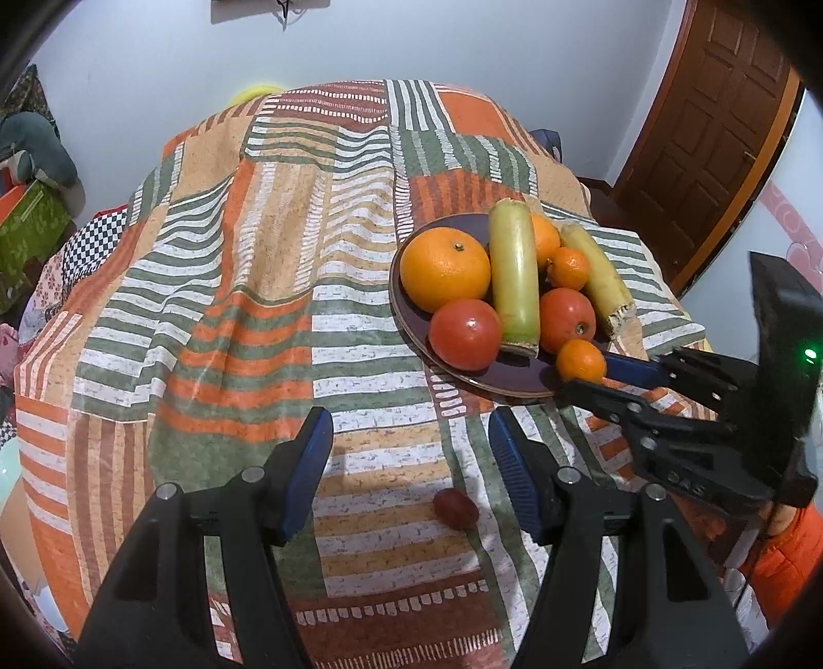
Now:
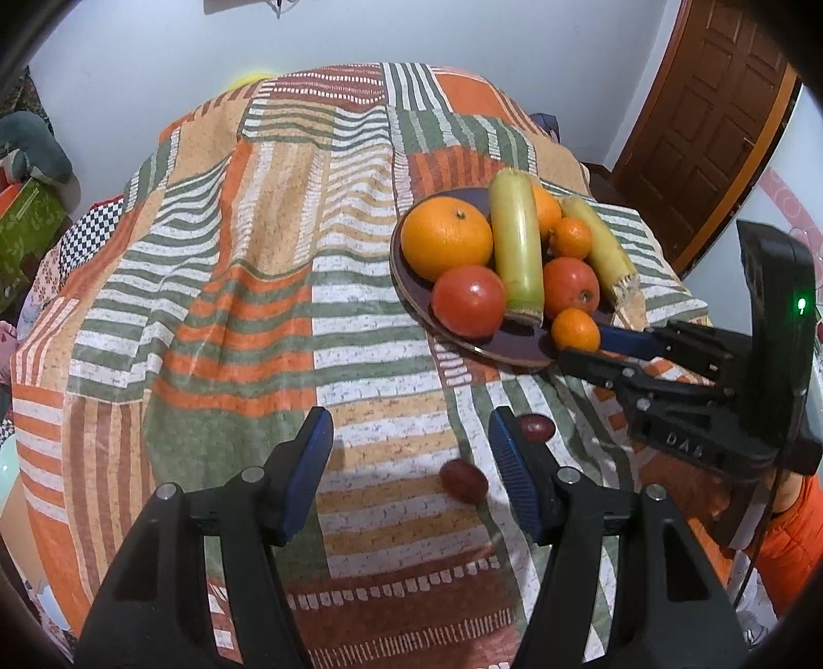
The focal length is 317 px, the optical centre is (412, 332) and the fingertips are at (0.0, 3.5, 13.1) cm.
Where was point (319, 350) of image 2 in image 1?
[318, 379]
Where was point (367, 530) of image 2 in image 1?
[362, 553]
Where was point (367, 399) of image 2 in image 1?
[364, 429]
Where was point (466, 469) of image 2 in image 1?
[457, 498]
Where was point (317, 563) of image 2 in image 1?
[314, 582]
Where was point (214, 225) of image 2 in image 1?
[216, 246]
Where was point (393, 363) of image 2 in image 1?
[390, 394]
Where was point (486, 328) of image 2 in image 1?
[482, 361]
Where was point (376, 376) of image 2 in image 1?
[373, 407]
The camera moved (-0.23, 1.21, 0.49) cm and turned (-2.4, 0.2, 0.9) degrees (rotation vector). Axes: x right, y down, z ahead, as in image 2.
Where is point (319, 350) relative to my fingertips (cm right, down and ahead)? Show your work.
Same point in image 1: (318, 379)
Lens distortion: too large to triangulate
Depth ≈ 19.6 cm
Right of the camera ≈ -6.0 cm
Down from the camera ≈ 1.2 cm
Offset = (right, down, depth) − fingertips = (-6.0, 1.2, 19.6) − (0.0, 3.5, 13.1) = (-6.0, -2.3, 6.5) cm
Is that point where the fingertips would close? no
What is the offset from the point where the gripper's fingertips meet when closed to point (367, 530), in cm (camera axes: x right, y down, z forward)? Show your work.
Same point in image 1: (362, 553)
Lens distortion: too large to triangulate
Depth ≈ 13.9 cm
Right of the camera ≈ -2.4 cm
Down from the camera ≈ 10.3 cm
Offset = (right, down, depth) − fingertips = (-2.4, 10.3, 13.9) − (0.0, 3.5, 13.1) = (-2.4, 6.8, 0.8) cm
Is that point where the fingertips would close? no
